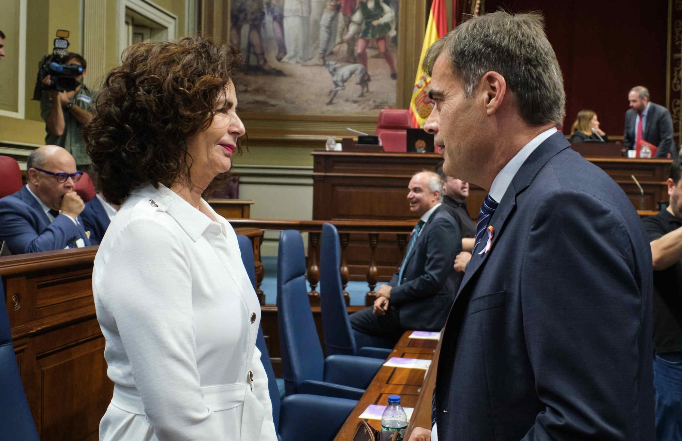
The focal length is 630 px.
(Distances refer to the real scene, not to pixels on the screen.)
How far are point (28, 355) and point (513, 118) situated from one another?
1.56 m

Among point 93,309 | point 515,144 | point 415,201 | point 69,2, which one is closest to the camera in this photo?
point 515,144

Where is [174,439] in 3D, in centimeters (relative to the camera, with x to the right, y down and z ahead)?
(-28, 37, 107)

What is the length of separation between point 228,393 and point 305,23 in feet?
28.7

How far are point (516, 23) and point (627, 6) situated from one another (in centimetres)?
1061

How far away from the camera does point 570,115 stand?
10.6 meters

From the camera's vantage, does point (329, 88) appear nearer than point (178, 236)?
No

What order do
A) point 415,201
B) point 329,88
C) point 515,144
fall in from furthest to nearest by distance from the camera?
point 329,88 → point 415,201 → point 515,144

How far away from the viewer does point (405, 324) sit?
375 cm

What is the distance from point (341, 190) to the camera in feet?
22.5

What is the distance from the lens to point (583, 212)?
833 mm

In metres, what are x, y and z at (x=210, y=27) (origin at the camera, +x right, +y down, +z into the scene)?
(-1.92, -2.84, 9.35)

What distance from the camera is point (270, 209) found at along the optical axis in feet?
30.5

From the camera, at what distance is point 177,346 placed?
3.51ft

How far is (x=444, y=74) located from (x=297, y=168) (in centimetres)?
821

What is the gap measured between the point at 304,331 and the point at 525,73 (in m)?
1.82

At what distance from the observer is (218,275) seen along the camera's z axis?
1207mm

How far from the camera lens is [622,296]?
0.81 metres

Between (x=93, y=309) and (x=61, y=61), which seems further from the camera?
(x=61, y=61)

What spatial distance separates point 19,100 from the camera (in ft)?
20.0

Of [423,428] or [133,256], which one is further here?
[423,428]

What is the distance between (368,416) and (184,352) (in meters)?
0.91

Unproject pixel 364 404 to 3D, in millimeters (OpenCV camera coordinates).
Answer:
(72, 574, 1979)
